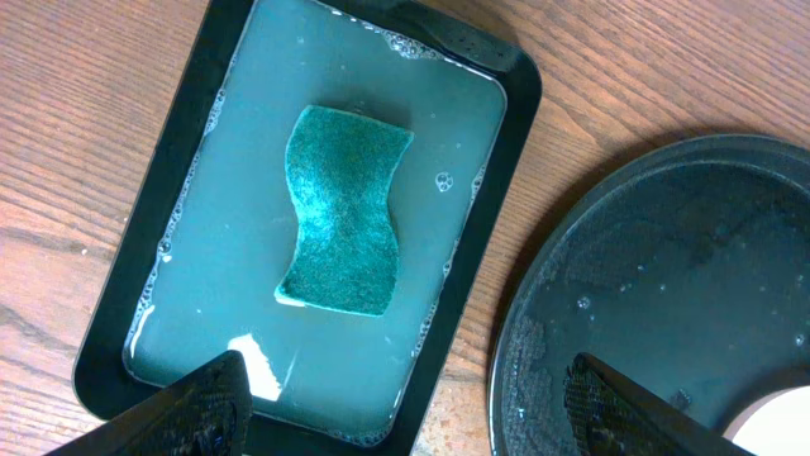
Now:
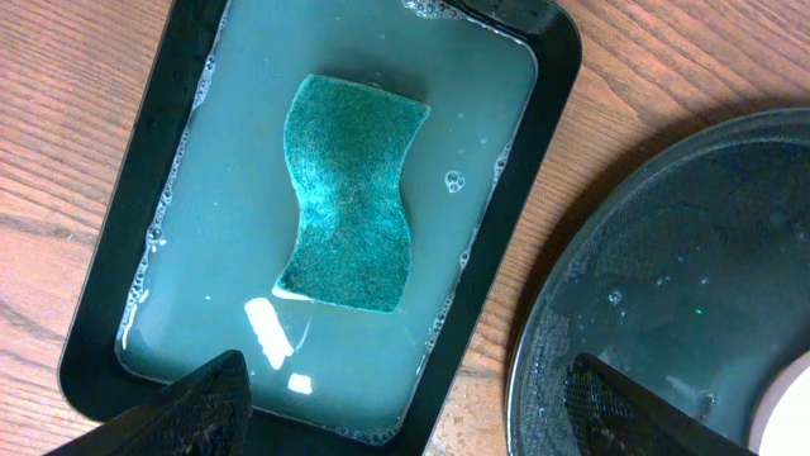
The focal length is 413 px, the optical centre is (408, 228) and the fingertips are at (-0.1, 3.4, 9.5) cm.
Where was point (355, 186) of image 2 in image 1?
[348, 201]
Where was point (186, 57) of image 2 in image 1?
[201, 90]
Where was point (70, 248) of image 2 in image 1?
[84, 262]
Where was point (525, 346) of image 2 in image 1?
[504, 349]
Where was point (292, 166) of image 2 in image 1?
[293, 184]
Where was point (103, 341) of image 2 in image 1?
[113, 347]
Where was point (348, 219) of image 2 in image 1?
[342, 231]
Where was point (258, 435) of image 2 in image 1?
[256, 436]
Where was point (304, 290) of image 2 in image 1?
[302, 295]
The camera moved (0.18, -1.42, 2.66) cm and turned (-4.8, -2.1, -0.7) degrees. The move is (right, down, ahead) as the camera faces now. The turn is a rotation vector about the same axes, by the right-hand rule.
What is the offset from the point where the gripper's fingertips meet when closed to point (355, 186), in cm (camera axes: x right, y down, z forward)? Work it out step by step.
In image 1: (348, 201)
Lens distortion: small
With the camera's turn undone = (348, 201) rotated by (4.8, 2.1, 0.7) degrees = (363, 166)
Disparity in y = 166 - 186 = -20 px
Pixels from centre = 166 - 228 = -62 px
Depth = (focal length × move down - pixels from centre × move ahead) / disparity = (413 × (-1.42) - (-62) × 2.66) / (-20) = (-586.46 - (-164.92)) / (-20) = -421.54 / (-20) = 21.1 cm
Right of the camera = (x - centre x) × depth / focal length = (355 - 408) × 21.1 / 413 = -2.7 cm
Down from the camera = (y - centre y) × depth / focal length = (186 - 228) × 21.1 / 413 = -2.1 cm
Offset = (right, down, depth) - fingertips = (-2.7, -2.1, 21.1) - (-0.1, 3.4, 9.5) = (-2.6, -5.5, 11.6) cm
If I closed now, would that point be between the fingertips? no
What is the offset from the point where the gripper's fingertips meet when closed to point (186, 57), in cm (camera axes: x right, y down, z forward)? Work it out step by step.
In image 1: (201, 90)
Lens distortion: small
With the camera's turn undone = (201, 90) rotated by (4.8, 2.1, 0.7) degrees = (215, 51)
Disparity in x = 215 - 186 = 29 px
Pixels from centre = 215 - 408 = -193 px
Depth = (focal length × move right - pixels from centre × move ahead) / disparity = (413 × 0.18 - (-193) × 2.66) / 29 = (74.34 - (-513.38)) / 29 = 587.72 / 29 = 20.3 cm
Right of the camera ≈ -11.1 cm
Down from the camera ≈ -8.5 cm
Offset = (right, down, depth) - fingertips = (-11.1, -8.5, 20.3) - (-0.1, 3.4, 9.5) = (-11.0, -11.9, 10.8) cm
If I closed now, would that point be between the fingertips? no
